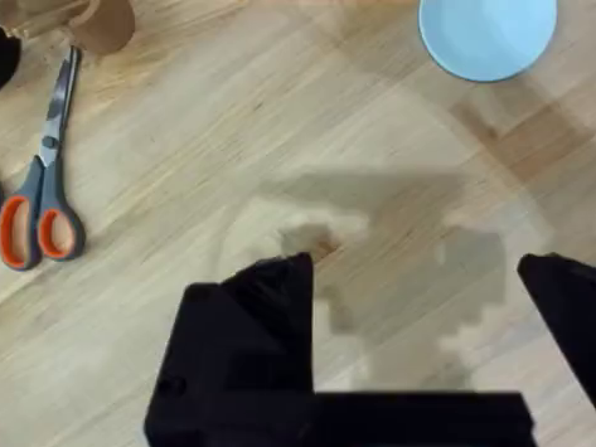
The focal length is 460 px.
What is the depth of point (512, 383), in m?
0.397
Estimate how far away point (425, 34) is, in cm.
39.6
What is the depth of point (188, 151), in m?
0.418
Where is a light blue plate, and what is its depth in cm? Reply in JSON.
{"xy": [485, 35], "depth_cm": 39.5}
